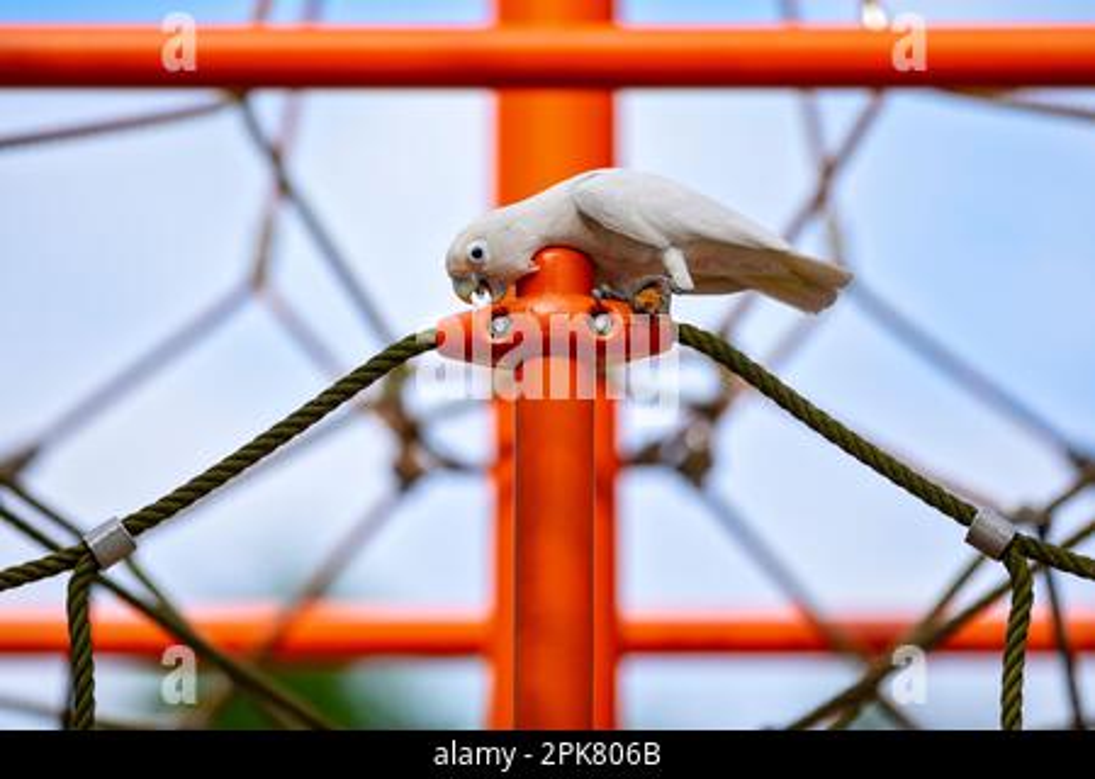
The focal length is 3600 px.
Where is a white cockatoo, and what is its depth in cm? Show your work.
Position in the image: (641, 247)
Endpoints: (461, 232), (850, 276)
Apparent size = √((850 - 461)² + (276 - 232)²) = 391 px
Real size ≈ 29.2 cm
Distance from the camera = focal length · real size / apparent size = 3600 · 29.2 / 391 = 268.8 cm
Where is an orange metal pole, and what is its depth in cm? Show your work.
Position in the image: (553, 524)
Endpoints: (553, 724), (558, 251)
Apparent size = √((558 - 553)² + (724 - 251)²) = 473 px
Real size ≈ 34.9 cm
Distance from the camera = focal length · real size / apparent size = 3600 · 34.9 / 473 = 265.6 cm
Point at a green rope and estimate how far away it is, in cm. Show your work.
Position in the image: (278, 434)
Endpoints: (130, 531), (431, 332)
Apparent size = √((431 - 130)² + (531 - 332)²) = 361 px
Real size ≈ 26.8 cm
Distance from the camera = focal length · real size / apparent size = 3600 · 26.8 / 361 = 267.3 cm
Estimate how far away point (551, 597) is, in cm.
265.4
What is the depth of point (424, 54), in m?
2.902
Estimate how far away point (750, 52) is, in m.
2.902
